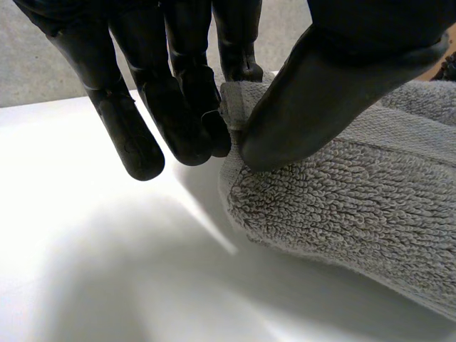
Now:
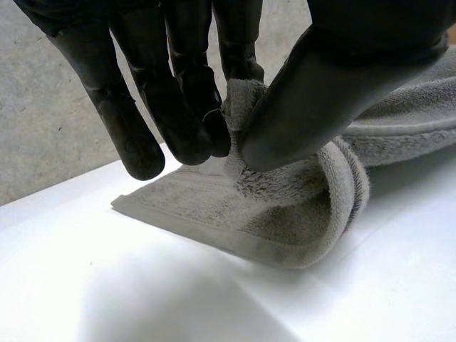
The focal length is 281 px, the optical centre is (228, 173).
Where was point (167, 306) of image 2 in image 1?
out of view
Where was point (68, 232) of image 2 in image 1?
out of view
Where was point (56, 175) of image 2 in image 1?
out of view
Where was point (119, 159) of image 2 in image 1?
[23, 105]
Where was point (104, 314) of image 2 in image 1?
out of view
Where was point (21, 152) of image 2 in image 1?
out of view
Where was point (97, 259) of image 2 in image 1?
out of view
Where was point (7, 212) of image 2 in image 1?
out of view
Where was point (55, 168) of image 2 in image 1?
out of view
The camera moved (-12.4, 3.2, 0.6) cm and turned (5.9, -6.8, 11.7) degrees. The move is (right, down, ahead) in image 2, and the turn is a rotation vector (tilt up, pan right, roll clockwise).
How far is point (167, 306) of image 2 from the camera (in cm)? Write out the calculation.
In image 1: out of view, so can't triangulate
Depth ≈ 19.6 cm
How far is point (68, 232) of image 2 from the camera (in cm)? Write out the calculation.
In image 1: out of view, so can't triangulate
Depth ≈ 35.2 cm
